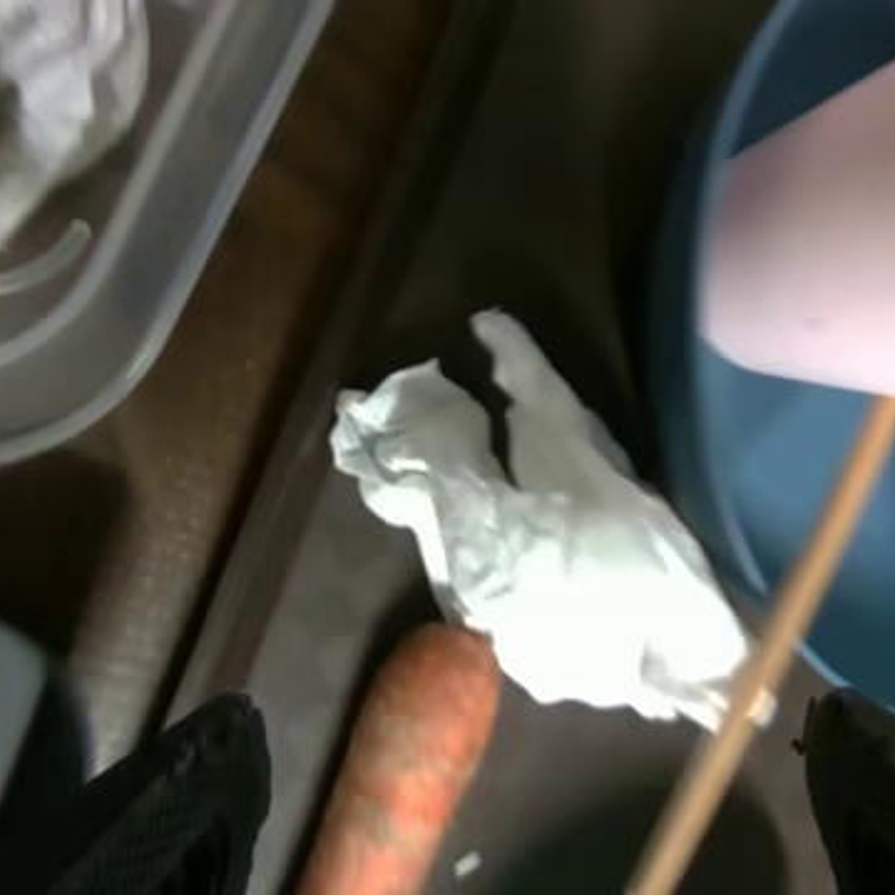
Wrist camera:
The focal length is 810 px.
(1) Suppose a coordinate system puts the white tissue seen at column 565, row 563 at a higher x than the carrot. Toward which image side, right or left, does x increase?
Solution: Right.
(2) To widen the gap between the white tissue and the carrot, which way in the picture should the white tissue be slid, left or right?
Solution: Right.
